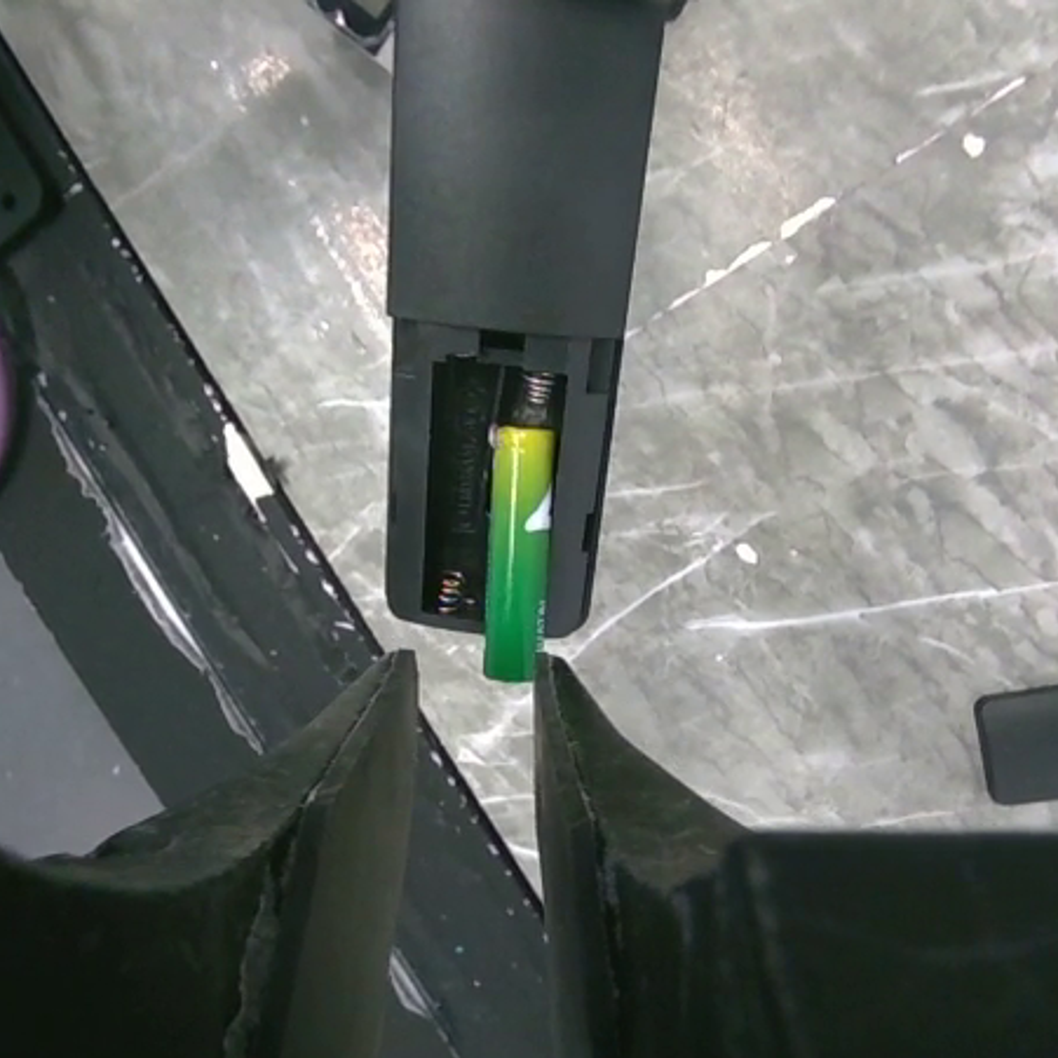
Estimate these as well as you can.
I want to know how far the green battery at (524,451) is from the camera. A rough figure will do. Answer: 15cm
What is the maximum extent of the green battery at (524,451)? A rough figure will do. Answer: 4cm
